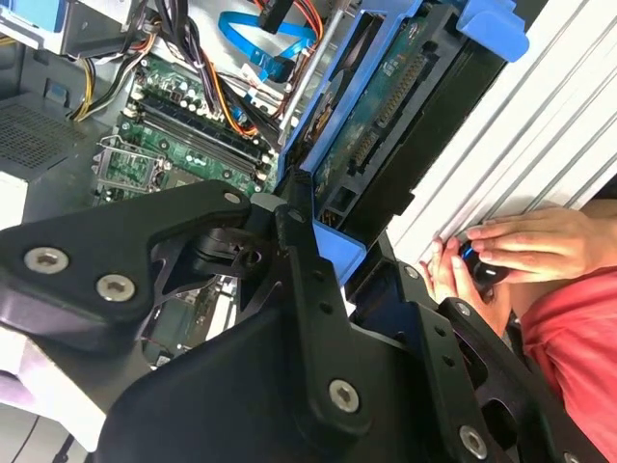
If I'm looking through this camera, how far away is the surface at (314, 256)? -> 97 mm.
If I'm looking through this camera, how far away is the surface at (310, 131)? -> 183 mm.
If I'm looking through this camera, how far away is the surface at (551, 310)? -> 614 mm.
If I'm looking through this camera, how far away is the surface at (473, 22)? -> 96 mm.
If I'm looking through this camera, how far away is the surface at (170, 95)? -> 388 mm.
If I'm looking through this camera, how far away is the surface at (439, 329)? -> 94 mm.
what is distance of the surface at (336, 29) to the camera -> 250 mm.
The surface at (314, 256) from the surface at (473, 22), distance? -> 71 mm.
